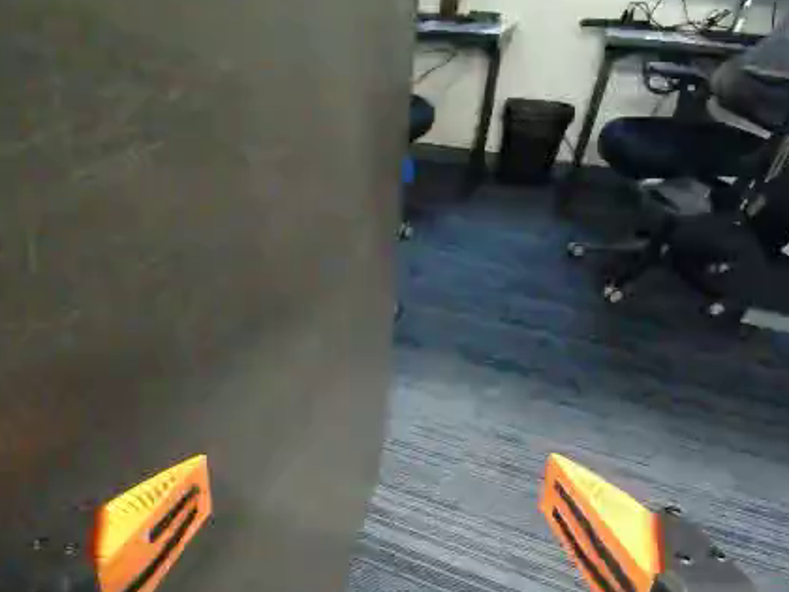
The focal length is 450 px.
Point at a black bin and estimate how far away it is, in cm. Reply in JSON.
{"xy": [536, 141], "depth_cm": 245.0}
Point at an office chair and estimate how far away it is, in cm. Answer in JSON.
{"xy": [761, 85], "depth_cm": 129.7}
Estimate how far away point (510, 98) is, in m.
2.521
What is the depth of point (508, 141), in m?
2.518
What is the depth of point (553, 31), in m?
2.308
